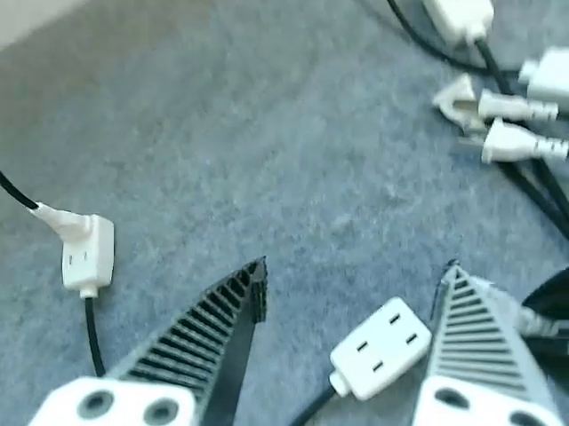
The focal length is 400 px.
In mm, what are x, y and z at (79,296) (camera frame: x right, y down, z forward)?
(-158, 63, 313)

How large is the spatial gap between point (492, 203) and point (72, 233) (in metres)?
0.286

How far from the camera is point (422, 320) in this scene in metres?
0.232

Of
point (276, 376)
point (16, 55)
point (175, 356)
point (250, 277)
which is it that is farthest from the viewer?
point (16, 55)

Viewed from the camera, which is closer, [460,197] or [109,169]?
[460,197]

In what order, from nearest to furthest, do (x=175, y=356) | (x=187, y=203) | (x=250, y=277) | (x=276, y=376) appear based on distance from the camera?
(x=175, y=356) → (x=250, y=277) → (x=276, y=376) → (x=187, y=203)

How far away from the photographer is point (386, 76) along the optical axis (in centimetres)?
31.0

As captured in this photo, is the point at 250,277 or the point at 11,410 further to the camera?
the point at 11,410

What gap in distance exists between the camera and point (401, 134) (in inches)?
11.25

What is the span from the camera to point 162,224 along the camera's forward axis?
1.046 feet

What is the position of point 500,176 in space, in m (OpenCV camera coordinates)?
(0.134, -0.024, 0.251)

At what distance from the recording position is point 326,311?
0.823ft

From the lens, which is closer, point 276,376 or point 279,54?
point 276,376

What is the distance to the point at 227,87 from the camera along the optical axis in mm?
357

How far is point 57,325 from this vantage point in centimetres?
30.9

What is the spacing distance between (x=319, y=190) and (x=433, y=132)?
8.8 centimetres

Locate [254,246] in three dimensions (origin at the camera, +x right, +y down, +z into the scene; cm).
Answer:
(-2.1, 2.2, 28.6)

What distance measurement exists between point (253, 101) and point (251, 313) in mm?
256

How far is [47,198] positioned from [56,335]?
13.3cm

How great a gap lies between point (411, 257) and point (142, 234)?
0.670ft

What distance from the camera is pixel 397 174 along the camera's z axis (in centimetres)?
27.4

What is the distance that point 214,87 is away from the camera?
362 millimetres

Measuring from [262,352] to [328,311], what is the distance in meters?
0.049
